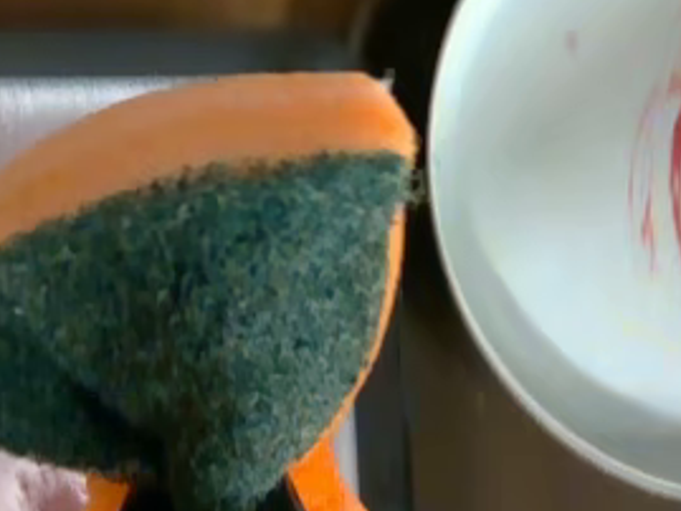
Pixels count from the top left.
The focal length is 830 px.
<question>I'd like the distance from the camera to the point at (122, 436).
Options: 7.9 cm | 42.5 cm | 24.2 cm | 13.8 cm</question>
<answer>7.9 cm</answer>
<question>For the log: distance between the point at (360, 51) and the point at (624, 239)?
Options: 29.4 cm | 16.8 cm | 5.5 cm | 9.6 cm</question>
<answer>9.6 cm</answer>
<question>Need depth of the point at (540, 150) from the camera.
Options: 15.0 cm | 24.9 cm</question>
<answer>24.9 cm</answer>
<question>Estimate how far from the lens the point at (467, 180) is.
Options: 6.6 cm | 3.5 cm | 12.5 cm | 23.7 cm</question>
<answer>23.7 cm</answer>
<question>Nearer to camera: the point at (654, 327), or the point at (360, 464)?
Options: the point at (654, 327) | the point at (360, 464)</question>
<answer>the point at (360, 464)</answer>
